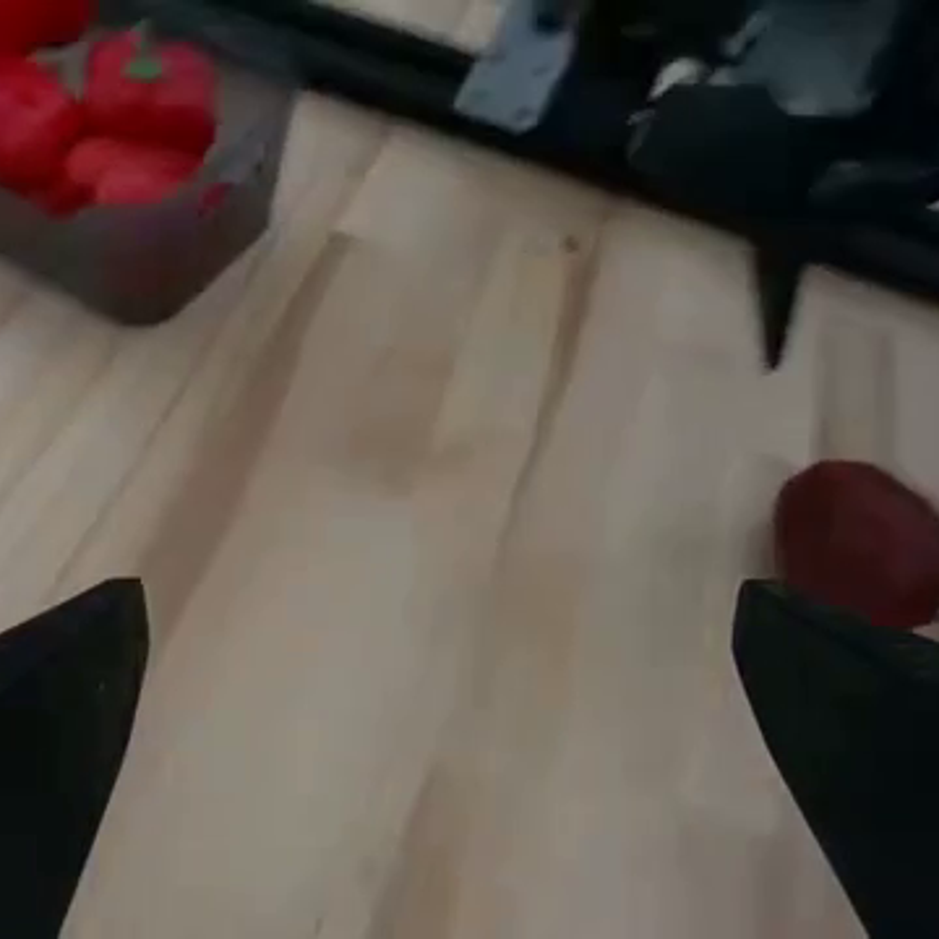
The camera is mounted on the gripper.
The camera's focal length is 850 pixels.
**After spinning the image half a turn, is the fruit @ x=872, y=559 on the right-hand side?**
no

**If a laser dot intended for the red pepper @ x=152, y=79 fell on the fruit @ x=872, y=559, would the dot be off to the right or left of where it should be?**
right

